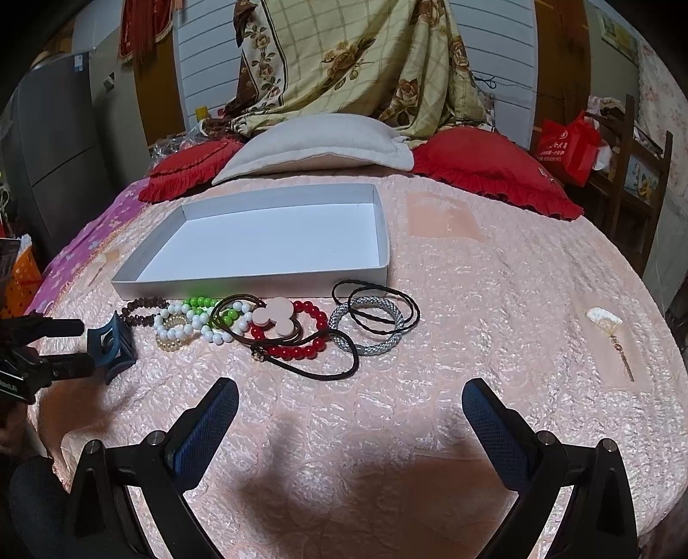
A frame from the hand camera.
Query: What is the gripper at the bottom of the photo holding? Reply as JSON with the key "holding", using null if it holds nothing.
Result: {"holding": null}
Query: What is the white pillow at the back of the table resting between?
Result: Two red cushions
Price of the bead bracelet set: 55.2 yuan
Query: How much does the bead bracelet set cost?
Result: 55.2 yuan
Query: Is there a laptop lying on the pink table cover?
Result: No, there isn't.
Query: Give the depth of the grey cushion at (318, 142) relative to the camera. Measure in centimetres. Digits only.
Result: 44.2
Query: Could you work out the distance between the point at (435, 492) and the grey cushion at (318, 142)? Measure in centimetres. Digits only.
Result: 54.3
